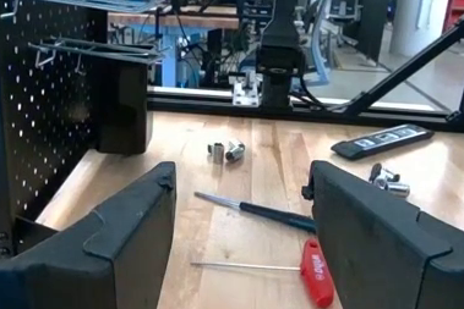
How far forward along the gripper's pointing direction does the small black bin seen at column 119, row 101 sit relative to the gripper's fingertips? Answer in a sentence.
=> Counting only the direction the gripper points, the small black bin seen at column 119, row 101 is ahead of the jaw tips by 376 millimeters.
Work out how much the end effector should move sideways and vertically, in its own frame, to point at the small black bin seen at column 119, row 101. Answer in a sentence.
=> The alignment correction needed for the small black bin seen at column 119, row 101 in the gripper's own frame is 128 millimeters left and 104 millimeters down.
